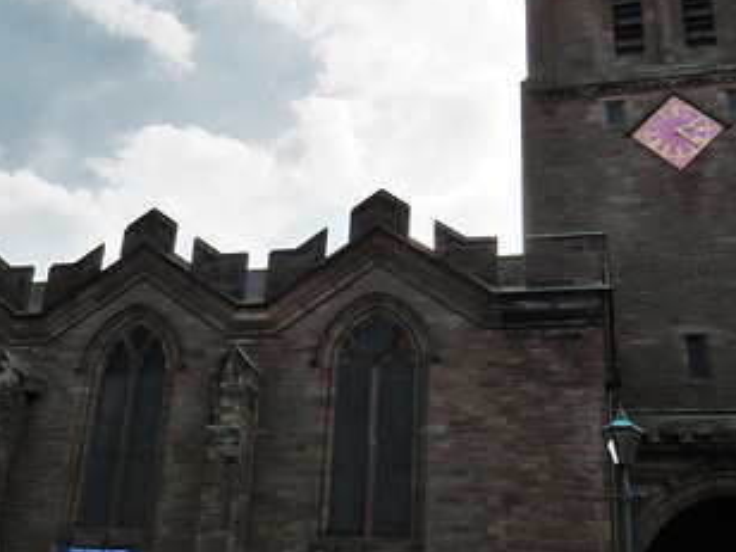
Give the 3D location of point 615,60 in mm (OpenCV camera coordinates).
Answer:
(7748, -6778, 29313)

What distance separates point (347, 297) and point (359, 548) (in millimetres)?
5590

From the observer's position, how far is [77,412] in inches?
822

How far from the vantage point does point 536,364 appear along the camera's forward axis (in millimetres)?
18690

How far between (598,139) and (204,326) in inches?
530

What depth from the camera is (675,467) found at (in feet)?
68.9

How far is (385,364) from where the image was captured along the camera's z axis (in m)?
19.9

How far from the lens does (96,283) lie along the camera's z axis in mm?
22209

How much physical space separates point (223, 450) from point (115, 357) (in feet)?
15.4

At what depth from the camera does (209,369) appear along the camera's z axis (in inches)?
812

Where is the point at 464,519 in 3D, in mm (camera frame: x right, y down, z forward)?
(1855, 4755, 17718)

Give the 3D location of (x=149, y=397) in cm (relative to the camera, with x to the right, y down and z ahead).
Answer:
(-517, 288, 2090)

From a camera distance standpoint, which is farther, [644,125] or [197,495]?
[644,125]

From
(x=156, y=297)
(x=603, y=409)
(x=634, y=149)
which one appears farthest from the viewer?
(x=634, y=149)

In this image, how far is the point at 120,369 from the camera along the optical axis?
21.4 metres

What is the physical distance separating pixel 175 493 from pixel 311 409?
350 centimetres

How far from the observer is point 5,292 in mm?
23084

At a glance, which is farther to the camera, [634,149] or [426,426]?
[634,149]

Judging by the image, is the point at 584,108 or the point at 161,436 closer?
the point at 161,436

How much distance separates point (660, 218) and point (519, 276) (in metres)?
7.33

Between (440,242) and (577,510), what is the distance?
21.7ft

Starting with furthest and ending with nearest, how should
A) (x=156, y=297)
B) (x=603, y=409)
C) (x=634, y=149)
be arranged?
(x=634, y=149) > (x=156, y=297) > (x=603, y=409)

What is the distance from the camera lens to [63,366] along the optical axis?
21478 mm
